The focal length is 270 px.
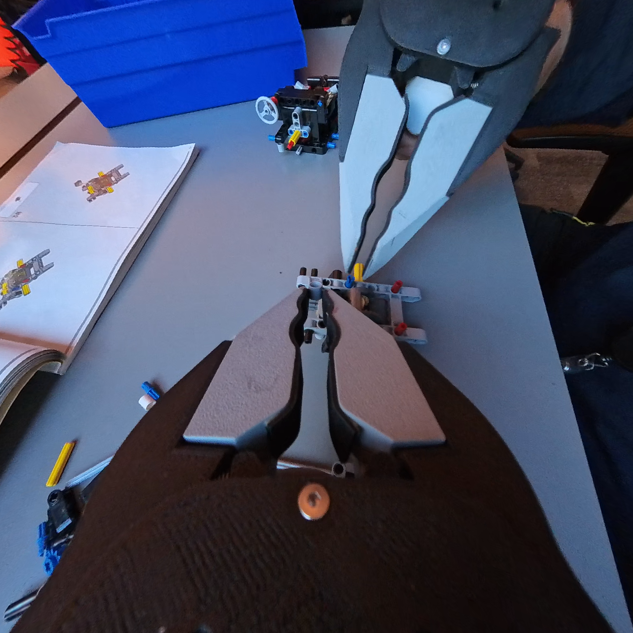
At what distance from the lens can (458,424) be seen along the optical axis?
6.8cm

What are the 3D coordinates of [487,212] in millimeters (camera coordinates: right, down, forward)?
(147, -89, 227)

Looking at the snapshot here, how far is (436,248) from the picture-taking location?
215 millimetres

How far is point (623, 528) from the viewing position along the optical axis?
18.4cm

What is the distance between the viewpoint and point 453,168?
13.6cm

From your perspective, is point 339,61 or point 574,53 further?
point 339,61

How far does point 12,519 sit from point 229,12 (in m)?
0.465

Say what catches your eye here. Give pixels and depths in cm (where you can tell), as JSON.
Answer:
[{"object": "axle", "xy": [358, 270], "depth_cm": 17.2}, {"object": "small grey connector", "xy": [316, 287]}, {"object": "grey table", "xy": [222, 239], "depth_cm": 24.3}, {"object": "blue bin", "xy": [171, 61], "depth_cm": 30.9}, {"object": "white wheel", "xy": [266, 110], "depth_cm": 25.5}, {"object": "open instruction booklet", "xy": [85, 222], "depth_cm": 26.5}]

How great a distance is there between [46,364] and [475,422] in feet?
0.870

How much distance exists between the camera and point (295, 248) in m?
0.230

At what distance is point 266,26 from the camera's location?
0.295m

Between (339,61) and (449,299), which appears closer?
(449,299)

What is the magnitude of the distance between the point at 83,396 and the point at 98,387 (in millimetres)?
10

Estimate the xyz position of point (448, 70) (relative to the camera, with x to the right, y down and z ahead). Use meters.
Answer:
(0.064, -0.120, 0.129)

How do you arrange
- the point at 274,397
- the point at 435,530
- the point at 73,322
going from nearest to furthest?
the point at 435,530
the point at 274,397
the point at 73,322

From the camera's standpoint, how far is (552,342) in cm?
17.1

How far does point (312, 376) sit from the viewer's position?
177 mm

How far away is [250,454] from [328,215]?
0.224m
